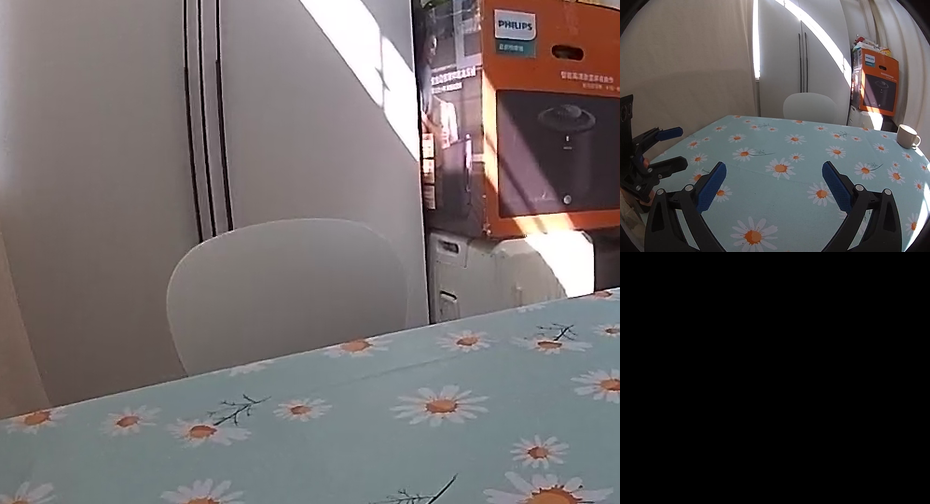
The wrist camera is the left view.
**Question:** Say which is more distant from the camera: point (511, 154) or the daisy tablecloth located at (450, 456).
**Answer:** point (511, 154)

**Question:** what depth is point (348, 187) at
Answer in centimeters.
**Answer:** 131.3 cm

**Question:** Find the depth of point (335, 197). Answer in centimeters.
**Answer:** 130.8 cm

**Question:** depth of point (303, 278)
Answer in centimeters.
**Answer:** 93.2 cm

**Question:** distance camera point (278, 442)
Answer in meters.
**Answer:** 0.370 m

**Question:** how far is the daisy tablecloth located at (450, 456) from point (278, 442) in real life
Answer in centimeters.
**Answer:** 11.7 cm

